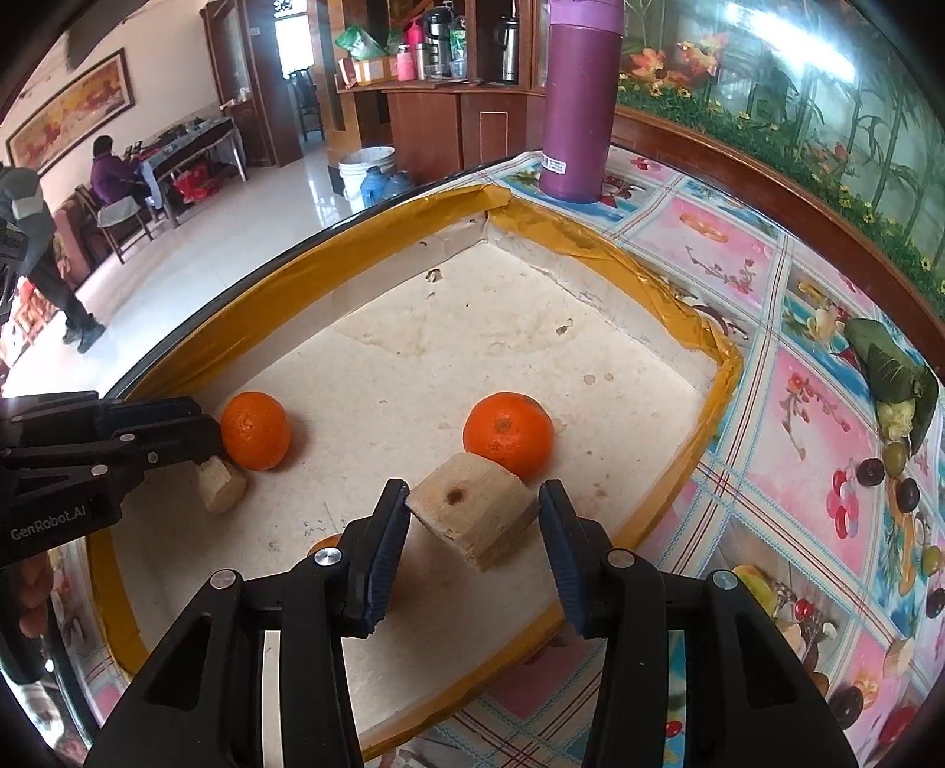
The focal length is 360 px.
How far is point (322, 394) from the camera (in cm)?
17.5
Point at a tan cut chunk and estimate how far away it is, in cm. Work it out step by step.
Pixel: (473, 505)
Endpoints: (443, 541), (504, 469)
Size in pixels = sqrt((504 - 443)^2 + (541 - 469)^2) = 94 px
True size: about 2.8 cm
Distance = focal length * true size / size in pixels = 360 * 2.8 / 94 = 10.7 cm
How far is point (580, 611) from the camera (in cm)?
6.7
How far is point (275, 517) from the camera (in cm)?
13.8
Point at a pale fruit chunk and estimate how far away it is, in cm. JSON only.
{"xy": [221, 484], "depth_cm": 12.5}
